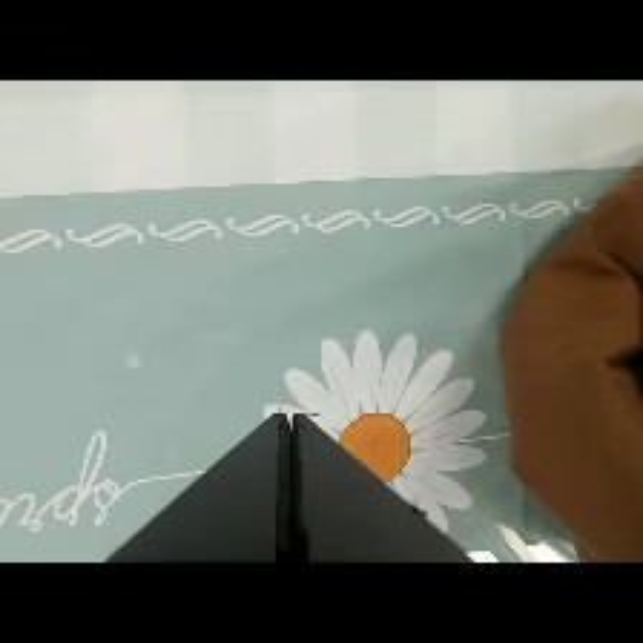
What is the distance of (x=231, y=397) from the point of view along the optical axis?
1.061 feet

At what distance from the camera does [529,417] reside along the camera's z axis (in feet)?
1.02

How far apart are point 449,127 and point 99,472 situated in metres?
0.23

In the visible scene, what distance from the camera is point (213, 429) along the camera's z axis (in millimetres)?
324

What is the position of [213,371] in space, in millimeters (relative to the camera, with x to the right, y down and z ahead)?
(-40, 18, 320)

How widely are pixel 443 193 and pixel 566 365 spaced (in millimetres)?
98

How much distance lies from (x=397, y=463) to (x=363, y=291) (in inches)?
3.52

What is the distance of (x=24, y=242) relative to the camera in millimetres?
294

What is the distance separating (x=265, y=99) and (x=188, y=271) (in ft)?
0.28

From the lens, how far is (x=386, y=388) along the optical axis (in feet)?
1.11

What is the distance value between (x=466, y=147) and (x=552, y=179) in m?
0.05

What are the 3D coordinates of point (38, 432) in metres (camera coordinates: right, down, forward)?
(-0.116, 0.044, 0.307)

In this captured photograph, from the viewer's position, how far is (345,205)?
1.053 feet

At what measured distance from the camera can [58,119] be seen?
29.0 centimetres

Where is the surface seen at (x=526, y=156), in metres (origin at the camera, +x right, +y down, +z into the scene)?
(0.111, -0.086, 0.336)

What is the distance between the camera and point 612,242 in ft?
1.06

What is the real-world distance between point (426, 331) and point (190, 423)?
0.401 ft

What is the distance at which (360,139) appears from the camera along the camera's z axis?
31.8 cm
